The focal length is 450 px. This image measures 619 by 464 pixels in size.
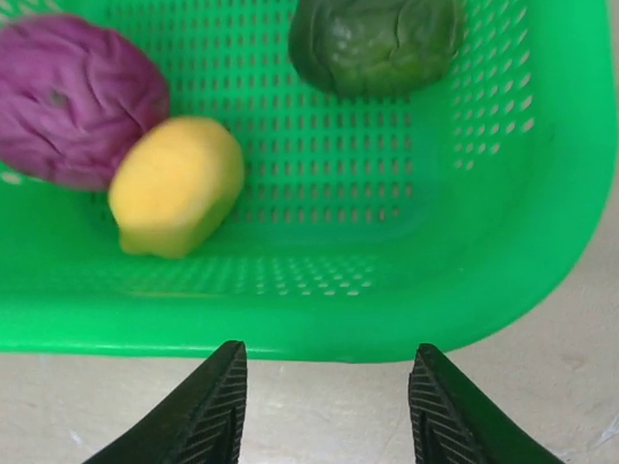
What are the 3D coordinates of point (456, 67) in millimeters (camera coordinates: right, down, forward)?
(63, -70, 186)

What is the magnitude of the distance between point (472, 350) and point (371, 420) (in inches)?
2.22

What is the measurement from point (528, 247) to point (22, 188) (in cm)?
22.6

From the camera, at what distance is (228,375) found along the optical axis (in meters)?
0.08

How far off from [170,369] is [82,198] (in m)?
0.10

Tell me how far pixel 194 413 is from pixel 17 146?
0.527ft

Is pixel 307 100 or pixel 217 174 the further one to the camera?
pixel 307 100

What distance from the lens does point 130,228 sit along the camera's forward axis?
0.624ft

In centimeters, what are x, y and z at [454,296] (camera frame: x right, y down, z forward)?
(3.9, 1.7, 11.9)

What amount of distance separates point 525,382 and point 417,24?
160 millimetres

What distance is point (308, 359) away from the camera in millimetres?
121

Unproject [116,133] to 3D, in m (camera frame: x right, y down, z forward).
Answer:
(-0.081, -0.042, 0.190)

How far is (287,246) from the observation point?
8.57 inches

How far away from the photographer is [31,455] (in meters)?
0.23

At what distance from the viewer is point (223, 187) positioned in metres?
0.19

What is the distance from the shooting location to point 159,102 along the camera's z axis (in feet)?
0.68

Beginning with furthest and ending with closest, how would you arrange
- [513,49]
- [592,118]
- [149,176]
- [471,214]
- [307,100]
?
[307,100], [149,176], [471,214], [513,49], [592,118]

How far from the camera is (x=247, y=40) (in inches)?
9.28

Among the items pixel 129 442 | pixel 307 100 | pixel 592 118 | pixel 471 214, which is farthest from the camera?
pixel 307 100

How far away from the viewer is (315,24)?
17.3 centimetres

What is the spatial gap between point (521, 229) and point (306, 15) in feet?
0.39

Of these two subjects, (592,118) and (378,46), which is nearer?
(592,118)

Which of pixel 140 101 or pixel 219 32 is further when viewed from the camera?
pixel 219 32
